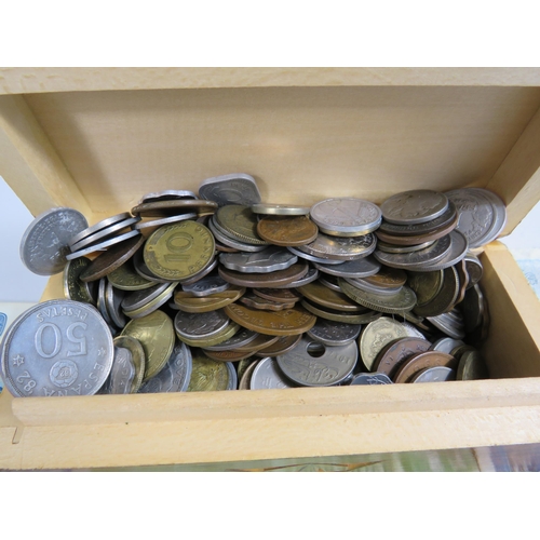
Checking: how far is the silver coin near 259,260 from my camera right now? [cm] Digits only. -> 17.5
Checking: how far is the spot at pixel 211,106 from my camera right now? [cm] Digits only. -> 16.4
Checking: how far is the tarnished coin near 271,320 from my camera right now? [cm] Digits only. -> 18.1
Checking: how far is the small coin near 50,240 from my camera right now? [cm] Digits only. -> 17.2
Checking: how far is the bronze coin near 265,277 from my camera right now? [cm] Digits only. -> 17.4
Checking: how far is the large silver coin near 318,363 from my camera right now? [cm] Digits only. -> 19.1
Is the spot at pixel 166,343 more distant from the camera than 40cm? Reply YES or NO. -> NO.
